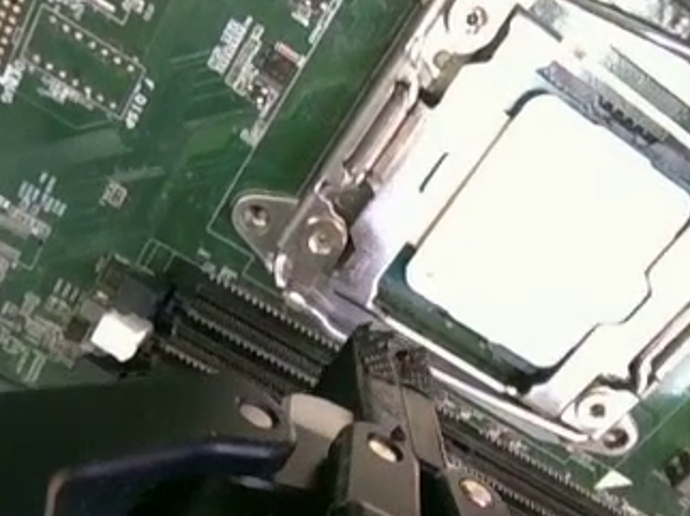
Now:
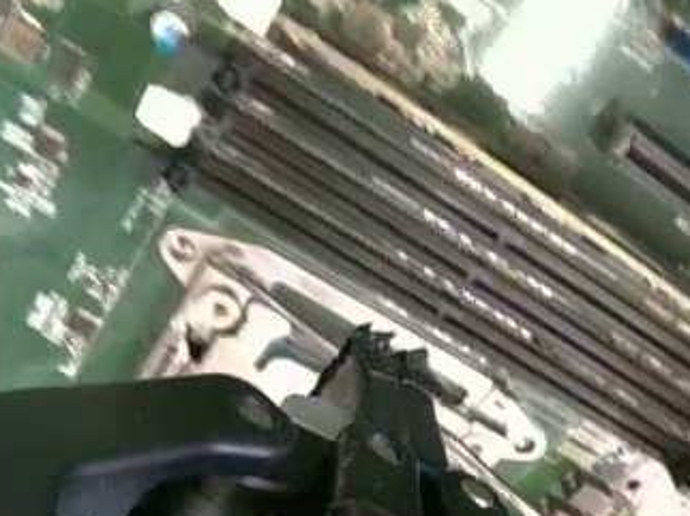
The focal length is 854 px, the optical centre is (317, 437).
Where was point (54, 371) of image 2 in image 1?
[232, 137]
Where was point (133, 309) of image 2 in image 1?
[346, 42]
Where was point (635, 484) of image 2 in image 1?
out of view
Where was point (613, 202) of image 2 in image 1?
out of view
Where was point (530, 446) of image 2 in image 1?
out of view
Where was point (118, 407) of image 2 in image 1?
on the gripper
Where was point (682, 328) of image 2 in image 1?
out of view
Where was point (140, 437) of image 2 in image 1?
on the gripper
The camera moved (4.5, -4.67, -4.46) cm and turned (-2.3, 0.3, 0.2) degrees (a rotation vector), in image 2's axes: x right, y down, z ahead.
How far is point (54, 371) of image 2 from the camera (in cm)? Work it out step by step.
Same point in image 1: (232, 137)
Lens distortion: small
Without the rotation = (232, 137) rotated by (2.3, -0.3, -0.2) degrees = (225, 98)
Disparity in y = 98 - 371 = -273 px
Pixels from centre = 98 - 437 = -339 px
Depth = (focal length * move down - pixels from centre * move ahead) / disparity = (854 * (-4.67) - (-339) * (-4.46)) / (-273) = (-3988.18 - 1511.94) / (-273) = -5500.12 / (-273) = 20.1 cm
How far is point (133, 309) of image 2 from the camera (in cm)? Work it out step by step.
Same point in image 1: (346, 42)
Lens distortion: small
Without the rotation = (346, 42) rotated by (2.3, -0.3, -0.2) degrees = (341, 0)
Disparity in y = 0 - 309 = -309 px
Pixels from centre = 0 - 437 = -437 px
Depth = (focal length * move down - pixels from centre * move ahead) / disparity = (854 * (-4.67) - (-437) * (-4.46)) / (-309) = (-3988.18 - 1949.02) / (-309) = -5937.2 / (-309) = 19.2 cm
